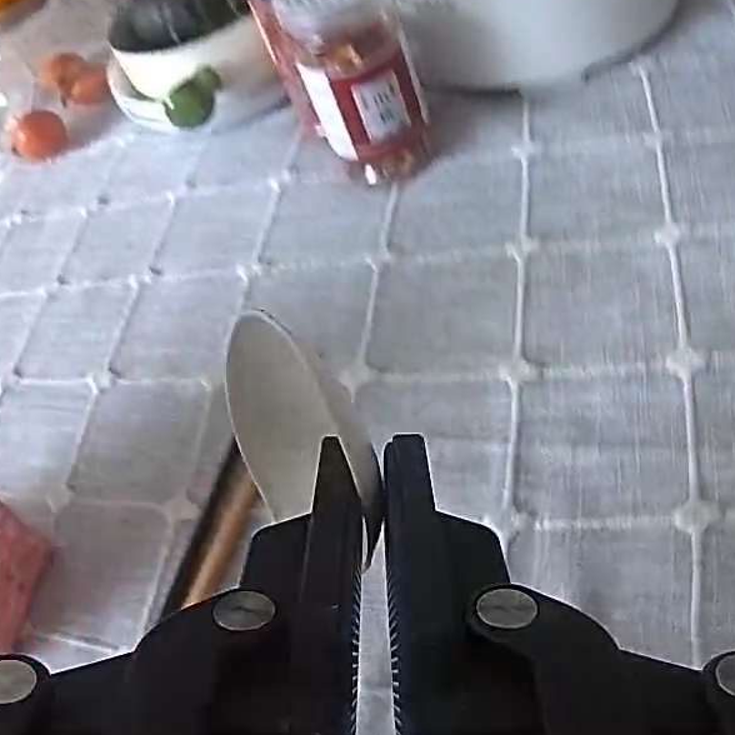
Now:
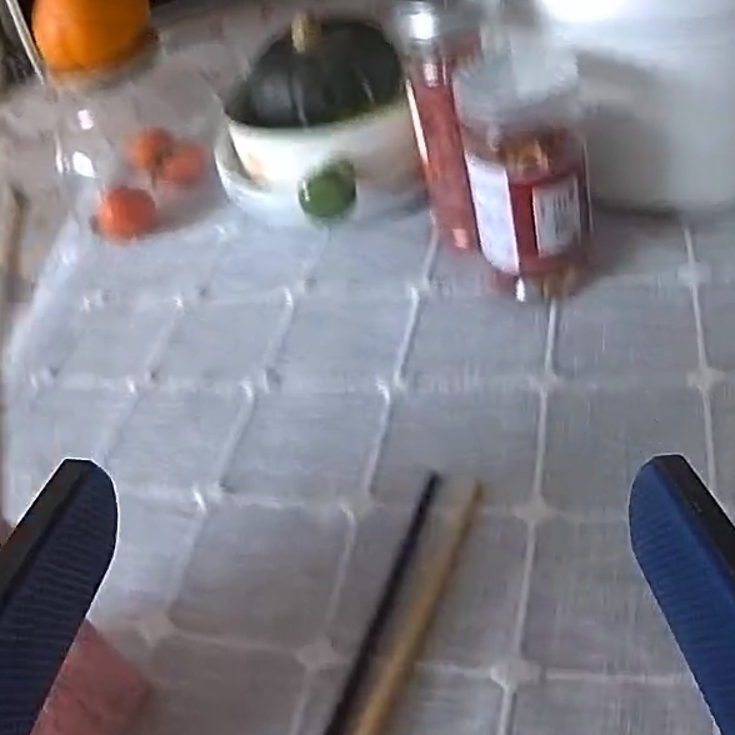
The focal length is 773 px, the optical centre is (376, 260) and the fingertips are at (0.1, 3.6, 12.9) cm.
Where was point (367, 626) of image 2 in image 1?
[214, 484]
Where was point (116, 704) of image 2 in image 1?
[24, 563]
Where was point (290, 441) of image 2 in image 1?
[164, 328]
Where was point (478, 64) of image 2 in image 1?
out of view
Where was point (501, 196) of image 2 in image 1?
[327, 94]
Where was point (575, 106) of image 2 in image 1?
[385, 7]
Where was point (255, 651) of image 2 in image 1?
[131, 509]
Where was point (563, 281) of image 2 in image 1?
[402, 164]
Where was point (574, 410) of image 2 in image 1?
[401, 284]
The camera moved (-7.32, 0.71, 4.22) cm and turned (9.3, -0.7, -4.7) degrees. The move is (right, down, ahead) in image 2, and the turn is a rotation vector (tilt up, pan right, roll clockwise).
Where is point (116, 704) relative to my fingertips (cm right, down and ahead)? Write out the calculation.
Match in image 1: (24, 563)
Lens distortion: too large to triangulate
Estimated depth ≈ 24.0 cm
Right of the camera ≈ -9.6 cm
Down from the camera ≈ 16.4 cm
From the fingertips = (right, down, depth) - fingertips = (-9.6, 16.4, 24.0) - (0.1, 3.6, 12.9) = (-9.7, 12.8, 11.1) cm
Would the fingertips close on that exact spot? no
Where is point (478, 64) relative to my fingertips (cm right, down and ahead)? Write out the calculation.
Match in image 1: out of view, so can't triangulate
Estimated depth ≈ 35.0 cm
Right of the camera ≈ 4.7 cm
Down from the camera ≈ -9.2 cm
From the fingertips = (right, down, depth) - fingertips = (4.7, -9.2, 35.0) - (0.1, 3.6, 12.9) = (4.6, -12.8, 22.1) cm
Would the fingertips close on that exact spot? no
